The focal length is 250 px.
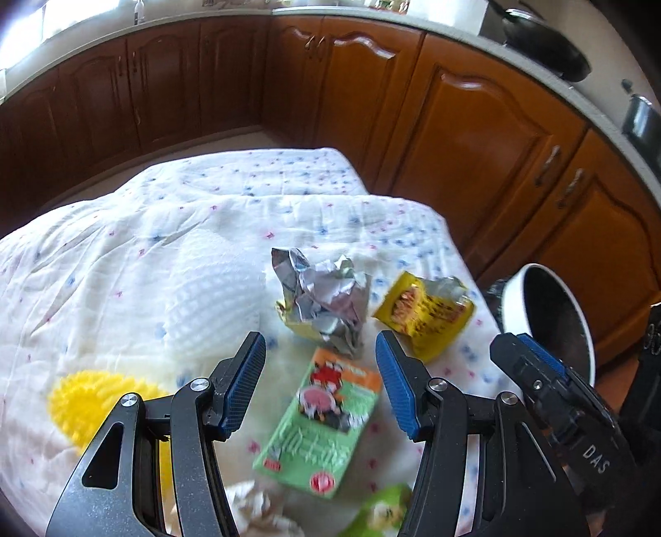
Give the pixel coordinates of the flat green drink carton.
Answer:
[319,425]

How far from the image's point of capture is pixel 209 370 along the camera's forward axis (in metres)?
0.155

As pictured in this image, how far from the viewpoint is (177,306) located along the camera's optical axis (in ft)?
0.392

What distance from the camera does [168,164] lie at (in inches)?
14.65

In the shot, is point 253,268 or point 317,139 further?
point 317,139

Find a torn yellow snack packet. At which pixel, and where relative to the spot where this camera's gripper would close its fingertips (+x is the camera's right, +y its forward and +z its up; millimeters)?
(425,316), offset (73, 30, 4)

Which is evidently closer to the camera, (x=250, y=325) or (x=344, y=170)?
(x=250, y=325)

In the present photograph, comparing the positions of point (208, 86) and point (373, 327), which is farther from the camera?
point (208, 86)

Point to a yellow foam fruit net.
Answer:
(89, 396)

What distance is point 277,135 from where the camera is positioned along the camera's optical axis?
3.960 feet

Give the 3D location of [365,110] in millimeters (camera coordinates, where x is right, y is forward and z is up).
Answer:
(151, 691, 515)

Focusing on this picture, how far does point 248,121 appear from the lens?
123.4 cm

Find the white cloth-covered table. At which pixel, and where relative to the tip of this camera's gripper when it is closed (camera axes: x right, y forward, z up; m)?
(123, 256), offset (-0.184, 0.059, 0.049)

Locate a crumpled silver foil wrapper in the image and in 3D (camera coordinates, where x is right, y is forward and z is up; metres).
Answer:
(325, 298), at (0.004, 0.141, -0.015)

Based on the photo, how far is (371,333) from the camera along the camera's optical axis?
18.9 cm

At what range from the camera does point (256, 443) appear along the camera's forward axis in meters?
0.133

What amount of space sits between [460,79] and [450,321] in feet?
1.949

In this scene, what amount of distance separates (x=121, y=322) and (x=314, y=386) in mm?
160

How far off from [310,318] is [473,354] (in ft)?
0.505

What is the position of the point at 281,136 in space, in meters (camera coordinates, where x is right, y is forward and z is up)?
(-0.187, 1.172, 0.697)

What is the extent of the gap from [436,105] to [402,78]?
135mm

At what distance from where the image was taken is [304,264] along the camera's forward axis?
145mm
